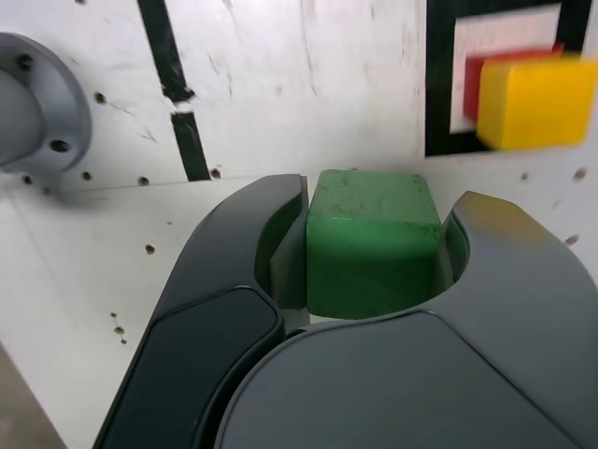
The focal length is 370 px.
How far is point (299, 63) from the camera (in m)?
0.252
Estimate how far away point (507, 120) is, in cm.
18.0
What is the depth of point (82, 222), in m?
0.331
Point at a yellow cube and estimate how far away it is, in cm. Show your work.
Location: (534, 100)
Opposite edges: (535, 60), (540, 146)
Span in the image = sqrt((540 - 535)**2 + (146 - 60)**2) = 86 px
Physical span ~ 4.1 cm
Distance from the camera = focal length * physical span / span in the image = 370 * 4.1 / 86 = 17.6 cm
